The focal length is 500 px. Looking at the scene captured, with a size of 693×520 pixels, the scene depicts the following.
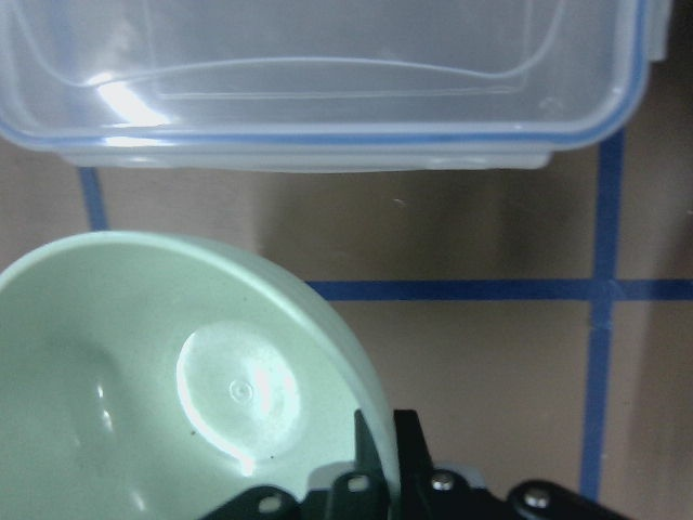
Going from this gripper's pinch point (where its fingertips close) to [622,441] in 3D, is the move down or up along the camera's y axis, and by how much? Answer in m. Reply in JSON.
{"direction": "down", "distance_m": 0.027}

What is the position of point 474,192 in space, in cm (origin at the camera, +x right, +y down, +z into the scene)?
(5.5, -3.0, 21.7)

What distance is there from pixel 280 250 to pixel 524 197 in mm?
111

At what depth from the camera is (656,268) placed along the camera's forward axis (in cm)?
21.5

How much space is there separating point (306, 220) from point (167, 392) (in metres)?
0.094

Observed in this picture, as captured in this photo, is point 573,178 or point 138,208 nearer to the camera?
point 573,178

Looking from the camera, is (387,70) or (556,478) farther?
(556,478)

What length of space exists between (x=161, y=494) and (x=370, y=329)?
110 mm

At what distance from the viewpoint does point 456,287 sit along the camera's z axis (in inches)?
8.97

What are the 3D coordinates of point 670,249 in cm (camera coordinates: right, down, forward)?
(13.7, -0.5, 21.3)

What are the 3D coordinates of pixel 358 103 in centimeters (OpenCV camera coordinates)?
(0.5, -6.7, 21.4)

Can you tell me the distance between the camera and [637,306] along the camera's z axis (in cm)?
22.0

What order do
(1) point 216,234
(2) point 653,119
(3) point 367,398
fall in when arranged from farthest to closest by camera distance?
(1) point 216,234 → (2) point 653,119 → (3) point 367,398

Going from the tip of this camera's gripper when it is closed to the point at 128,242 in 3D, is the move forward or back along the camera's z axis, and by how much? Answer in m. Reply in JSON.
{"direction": "back", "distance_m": 0.033}

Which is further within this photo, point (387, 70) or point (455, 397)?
point (455, 397)

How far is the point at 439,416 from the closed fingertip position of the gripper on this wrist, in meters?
0.091

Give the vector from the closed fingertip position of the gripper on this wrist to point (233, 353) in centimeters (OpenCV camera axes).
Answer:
(-5.3, -2.5, 1.6)

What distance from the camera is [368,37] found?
0.674 feet

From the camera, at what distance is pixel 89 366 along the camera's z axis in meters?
0.166

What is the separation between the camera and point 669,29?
0.192m

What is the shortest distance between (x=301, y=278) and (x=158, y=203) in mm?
77

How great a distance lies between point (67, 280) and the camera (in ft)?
0.452

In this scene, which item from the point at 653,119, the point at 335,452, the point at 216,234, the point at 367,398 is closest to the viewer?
the point at 367,398

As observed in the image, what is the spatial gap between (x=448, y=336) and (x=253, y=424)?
3.90 inches

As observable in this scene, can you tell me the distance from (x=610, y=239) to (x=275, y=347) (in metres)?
0.149

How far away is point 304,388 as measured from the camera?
171 mm

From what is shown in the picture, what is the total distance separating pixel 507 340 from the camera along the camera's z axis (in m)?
0.230
